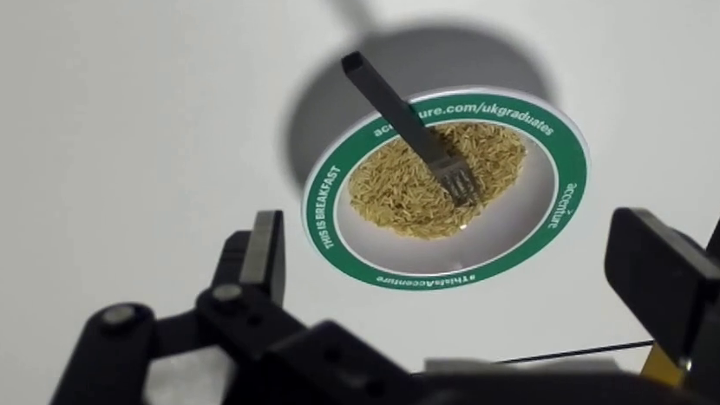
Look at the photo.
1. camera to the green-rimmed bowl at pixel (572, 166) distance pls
About 0.336m from the camera.
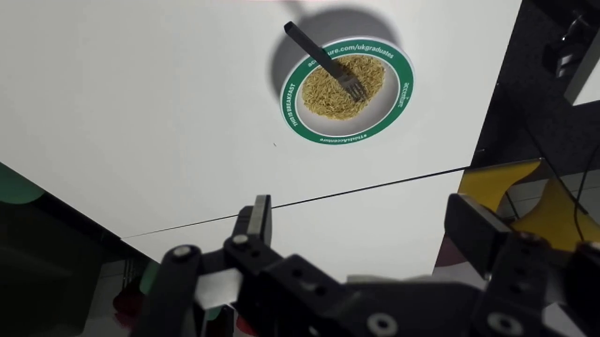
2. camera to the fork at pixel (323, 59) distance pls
About 0.336m from the camera.
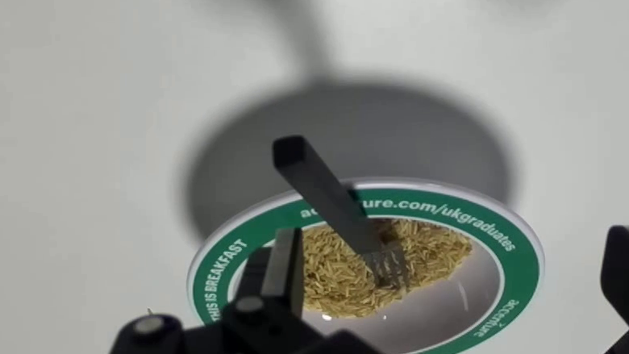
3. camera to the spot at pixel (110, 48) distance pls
About 0.215m from the camera.
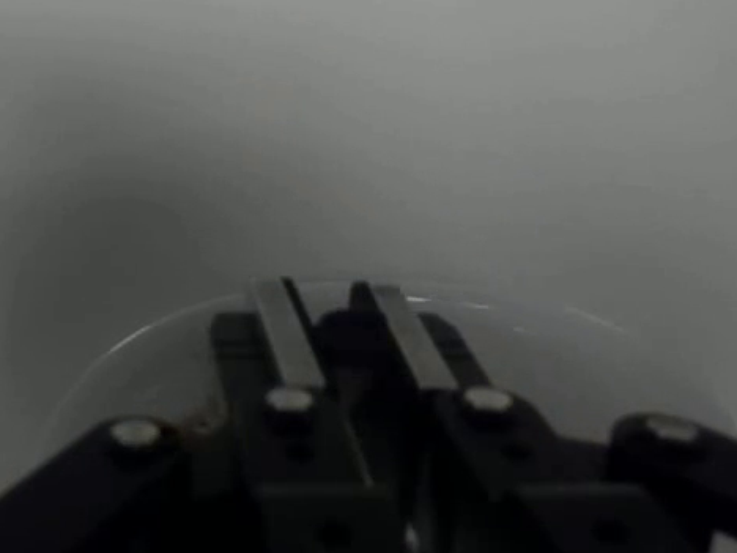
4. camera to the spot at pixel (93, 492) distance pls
About 0.109m from the camera.
